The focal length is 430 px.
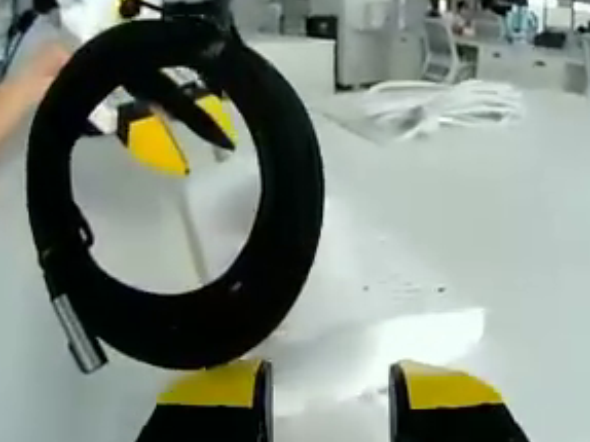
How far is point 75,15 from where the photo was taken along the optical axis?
277 mm

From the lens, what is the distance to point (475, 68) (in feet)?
9.07

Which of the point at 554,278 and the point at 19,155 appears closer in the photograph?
the point at 554,278

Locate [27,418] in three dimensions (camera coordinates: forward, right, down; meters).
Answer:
(0.136, -0.106, 0.080)

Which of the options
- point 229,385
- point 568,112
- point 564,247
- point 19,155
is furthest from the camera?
point 568,112

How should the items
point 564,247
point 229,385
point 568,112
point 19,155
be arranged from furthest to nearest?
point 568,112, point 19,155, point 564,247, point 229,385

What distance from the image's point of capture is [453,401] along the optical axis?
0.09 meters

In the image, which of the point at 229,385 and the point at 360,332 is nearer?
the point at 229,385

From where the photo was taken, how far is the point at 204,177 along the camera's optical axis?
37.9cm

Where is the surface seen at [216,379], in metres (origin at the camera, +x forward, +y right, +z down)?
(0.101, -0.019, 0.039)

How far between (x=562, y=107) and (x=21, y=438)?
2.722ft

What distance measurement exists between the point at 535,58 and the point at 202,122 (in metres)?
2.69

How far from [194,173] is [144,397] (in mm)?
256

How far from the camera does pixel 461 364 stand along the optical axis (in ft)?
0.55

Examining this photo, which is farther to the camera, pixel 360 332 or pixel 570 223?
pixel 570 223

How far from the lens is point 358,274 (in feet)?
0.77

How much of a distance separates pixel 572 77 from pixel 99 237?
2637mm

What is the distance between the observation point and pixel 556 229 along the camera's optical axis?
0.27 meters

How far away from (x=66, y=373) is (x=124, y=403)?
0.03 meters

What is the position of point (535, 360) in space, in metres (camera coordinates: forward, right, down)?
(0.164, 0.103, 0.064)

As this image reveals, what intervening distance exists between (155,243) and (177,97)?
0.12 metres

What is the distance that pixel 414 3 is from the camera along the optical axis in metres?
3.58

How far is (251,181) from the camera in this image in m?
0.37
